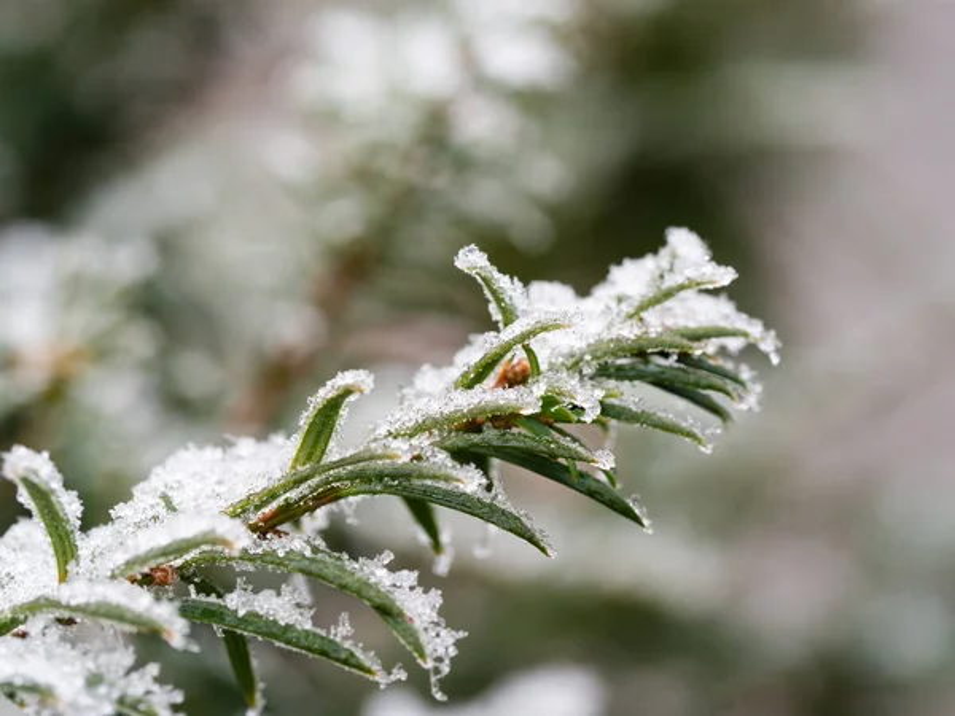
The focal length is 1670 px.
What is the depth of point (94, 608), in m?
0.113
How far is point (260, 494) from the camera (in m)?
0.126
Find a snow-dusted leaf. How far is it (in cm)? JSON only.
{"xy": [413, 489], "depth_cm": 12.5}
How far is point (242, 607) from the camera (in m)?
0.122
